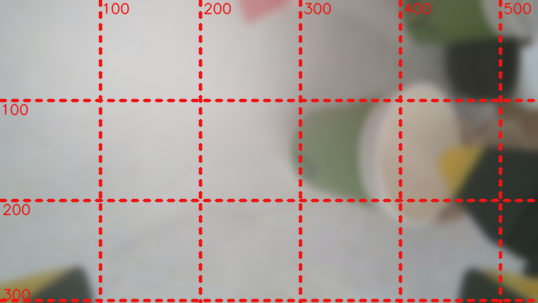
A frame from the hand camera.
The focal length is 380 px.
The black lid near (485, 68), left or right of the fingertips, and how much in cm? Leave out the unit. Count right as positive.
22.8
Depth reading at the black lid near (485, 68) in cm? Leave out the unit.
39.9
